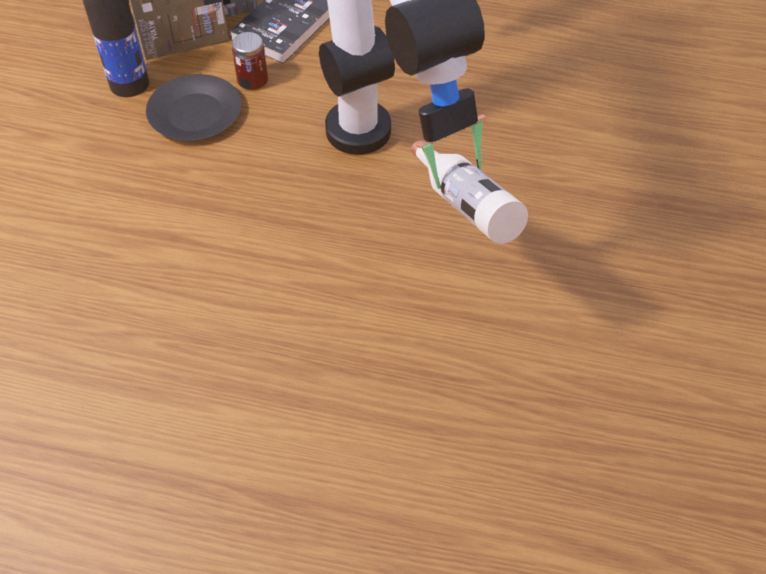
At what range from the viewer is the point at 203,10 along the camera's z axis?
2.06m

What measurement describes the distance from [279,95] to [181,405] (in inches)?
30.65

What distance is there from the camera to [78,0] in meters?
2.23

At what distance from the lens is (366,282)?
1.75 meters

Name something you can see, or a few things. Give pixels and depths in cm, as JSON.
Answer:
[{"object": "jar", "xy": [250, 60], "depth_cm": 197.7}, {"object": "plate", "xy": [193, 107], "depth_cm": 201.2}]

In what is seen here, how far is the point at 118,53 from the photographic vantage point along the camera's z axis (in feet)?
6.35

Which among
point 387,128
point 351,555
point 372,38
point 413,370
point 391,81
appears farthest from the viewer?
point 391,81

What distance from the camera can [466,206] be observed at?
1511mm

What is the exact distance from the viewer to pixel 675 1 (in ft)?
7.33

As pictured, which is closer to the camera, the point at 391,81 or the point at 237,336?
the point at 237,336

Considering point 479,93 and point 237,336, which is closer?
point 237,336

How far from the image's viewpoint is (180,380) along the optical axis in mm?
1621

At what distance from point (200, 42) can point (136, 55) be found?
0.20 metres

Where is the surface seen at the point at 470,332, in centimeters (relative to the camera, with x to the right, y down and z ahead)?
(15.8, 8.3, 168.2)

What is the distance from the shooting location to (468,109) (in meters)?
1.50

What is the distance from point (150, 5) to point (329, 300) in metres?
0.80

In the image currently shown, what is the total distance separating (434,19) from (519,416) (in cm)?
67.2

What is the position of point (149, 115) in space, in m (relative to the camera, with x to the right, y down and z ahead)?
(-0.496, -0.366, 1.976)
